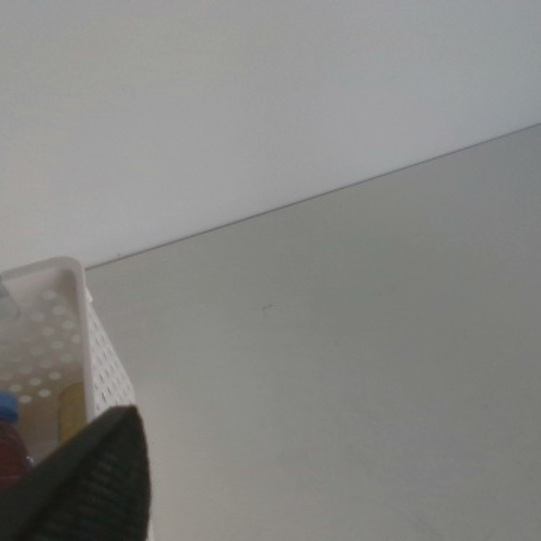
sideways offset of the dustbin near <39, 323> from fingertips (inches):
8.8 left
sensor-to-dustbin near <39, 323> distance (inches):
19.6
